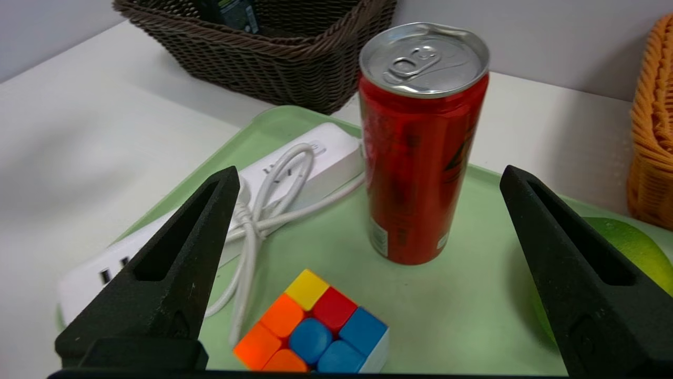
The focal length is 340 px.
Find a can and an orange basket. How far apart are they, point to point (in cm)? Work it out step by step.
Can: pixel (424, 59), depth ≈ 14.4 cm
Orange basket: pixel (658, 172), depth ≈ 18.3 cm
Gap in the image plane ≈ 14.4 cm
Depth gap = 18.3 - 14.4 = 3.9 cm
Distance = √(gap in the image plane² + depth gap²) = √(14.4² + 3.9²) = 14.9 cm
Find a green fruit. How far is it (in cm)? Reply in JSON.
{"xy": [627, 238], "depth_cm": 17.5}
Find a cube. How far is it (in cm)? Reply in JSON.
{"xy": [316, 333], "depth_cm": 16.7}
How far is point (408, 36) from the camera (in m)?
0.157
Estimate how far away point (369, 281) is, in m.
0.240
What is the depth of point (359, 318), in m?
0.170
